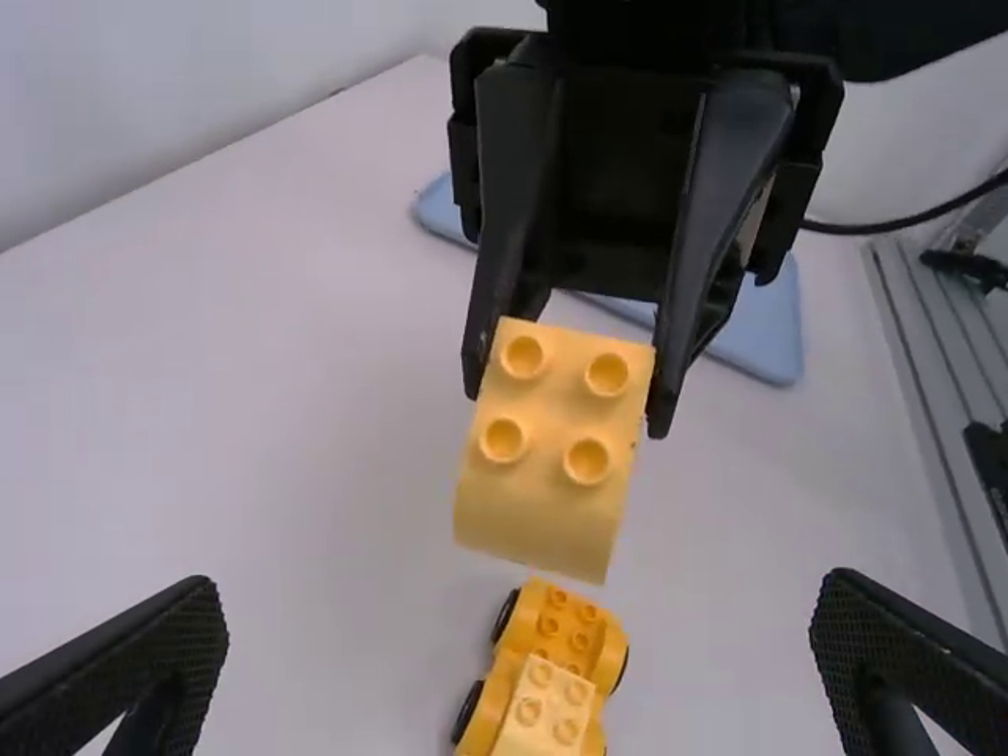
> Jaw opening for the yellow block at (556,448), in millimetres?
Roughly 30 millimetres.
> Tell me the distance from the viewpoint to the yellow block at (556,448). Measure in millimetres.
113 millimetres, roughly.
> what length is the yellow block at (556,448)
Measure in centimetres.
Around 4.6 centimetres, longest side.
